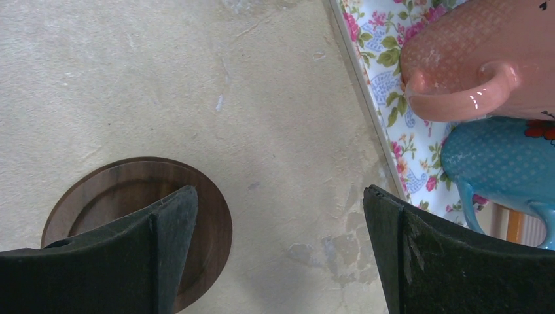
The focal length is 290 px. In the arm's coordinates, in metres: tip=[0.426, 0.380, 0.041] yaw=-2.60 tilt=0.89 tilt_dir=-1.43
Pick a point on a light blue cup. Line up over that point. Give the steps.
Light blue cup: pixel (498, 152)
Going straight down, the gripper lands at: (258, 181)
Offset right in the picture ≈ 0.162 m
Offset up in the picture ≈ 0.017 m
Picture right, in the arm's axes = (cos(yaw), sin(yaw)) = (cos(-2.60), sin(-2.60)) = (-0.857, -0.516)
Picture up, in the arm's axes = (-sin(yaw), cos(yaw)) = (0.516, -0.857)
Move = offset right × picture right + offset up × picture up = 0.162 × (-0.857, -0.516) + 0.017 × (0.516, -0.857) = (-0.130, -0.098) m
Goal = tip + move = (0.426, 0.380) + (-0.130, -0.098) = (0.296, 0.282) m
Length of the move = √((-0.130)² + (-0.098)²) = 0.163 m
Lined up already (within 0.02 m)? 0.163 ≥ 0.02, so no
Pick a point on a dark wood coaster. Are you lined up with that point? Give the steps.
Dark wood coaster: pixel (133, 181)
Going straight down, the gripper lands at: (258, 181)
Offset right in the picture ≈ -0.069 m
Offset up in the picture ≈ 0.006 m
Picture right, in the arm's axes = (cos(yaw), sin(yaw)) = (cos(-2.60), sin(-2.60)) = (-0.857, -0.516)
Picture up, in the arm's axes = (-sin(yaw), cos(yaw)) = (0.516, -0.857)
Move = offset right × picture right + offset up × picture up = -0.069 × (-0.857, -0.516) + 0.006 × (0.516, -0.857) = (0.062, 0.030) m
Goal = tip + move = (0.426, 0.380) + (0.062, 0.030) = (0.488, 0.410) m
Length of the move = √(0.062² + 0.030²) = 0.069 m
Lined up (within 0.02 m)? 0.069 ≥ 0.02, so no
